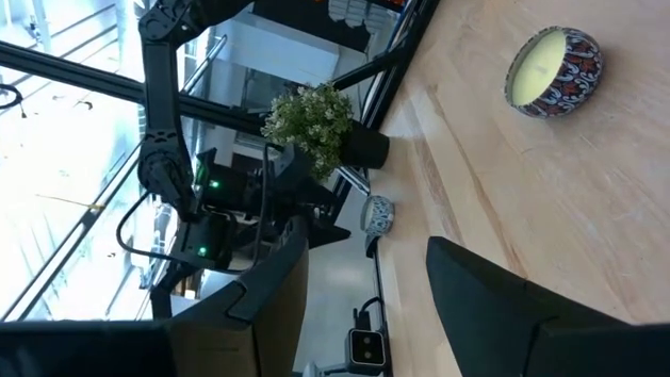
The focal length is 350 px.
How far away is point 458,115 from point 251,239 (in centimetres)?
30.6

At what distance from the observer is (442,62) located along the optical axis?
49.5cm

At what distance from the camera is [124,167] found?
3.455 m

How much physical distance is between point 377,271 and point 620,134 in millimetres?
383

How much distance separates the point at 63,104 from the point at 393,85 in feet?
12.584

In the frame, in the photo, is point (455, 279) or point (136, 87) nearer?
point (455, 279)

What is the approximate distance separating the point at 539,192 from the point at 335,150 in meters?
0.336

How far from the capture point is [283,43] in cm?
471.2

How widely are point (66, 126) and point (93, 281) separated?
1.792 m

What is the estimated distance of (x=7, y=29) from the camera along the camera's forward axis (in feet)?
8.744

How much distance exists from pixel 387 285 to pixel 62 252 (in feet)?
10.056

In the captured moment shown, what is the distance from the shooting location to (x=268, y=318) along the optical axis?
6.5cm

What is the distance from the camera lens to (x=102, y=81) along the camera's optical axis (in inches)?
25.49

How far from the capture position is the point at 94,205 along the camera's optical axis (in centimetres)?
301.9

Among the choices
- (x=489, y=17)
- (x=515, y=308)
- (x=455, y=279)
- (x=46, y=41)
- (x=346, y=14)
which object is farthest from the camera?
(x=46, y=41)

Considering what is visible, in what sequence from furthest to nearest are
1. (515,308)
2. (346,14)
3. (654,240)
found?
(346,14) > (654,240) > (515,308)

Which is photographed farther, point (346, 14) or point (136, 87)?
point (346, 14)

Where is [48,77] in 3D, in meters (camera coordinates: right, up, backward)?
(-0.541, 0.210, -0.644)

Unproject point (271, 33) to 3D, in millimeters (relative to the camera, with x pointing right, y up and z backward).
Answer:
(-864, 2096, -4659)

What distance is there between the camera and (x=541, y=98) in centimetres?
23.9

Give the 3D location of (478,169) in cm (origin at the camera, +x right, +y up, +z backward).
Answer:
(14.5, 1.9, -34.7)

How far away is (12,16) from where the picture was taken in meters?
2.682
